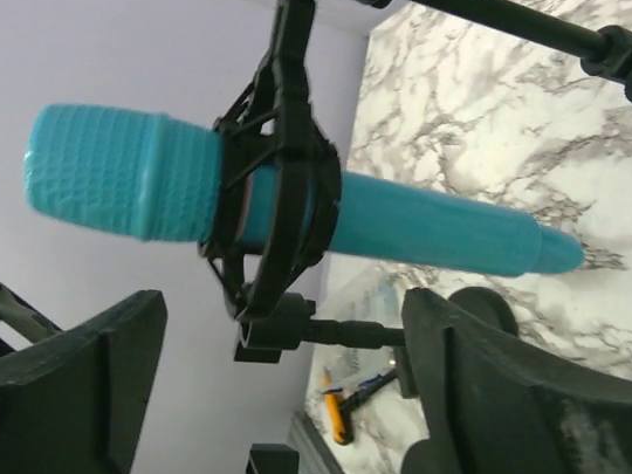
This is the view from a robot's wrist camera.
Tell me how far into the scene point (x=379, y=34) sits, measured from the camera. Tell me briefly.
Point (x=379, y=34) sits 781 millimeters from the camera.

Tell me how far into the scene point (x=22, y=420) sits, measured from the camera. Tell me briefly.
Point (x=22, y=420) sits 71 millimeters from the camera.

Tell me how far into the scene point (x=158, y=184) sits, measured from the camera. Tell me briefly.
Point (x=158, y=184) sits 140 millimeters from the camera.

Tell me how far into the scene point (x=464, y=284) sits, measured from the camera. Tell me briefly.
Point (x=464, y=284) sits 486 millimeters from the camera.

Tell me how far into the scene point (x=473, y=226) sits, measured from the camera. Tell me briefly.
Point (x=473, y=226) sits 190 millimeters from the camera.

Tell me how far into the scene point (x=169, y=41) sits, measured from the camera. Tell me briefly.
Point (x=169, y=41) sits 764 millimeters from the camera.

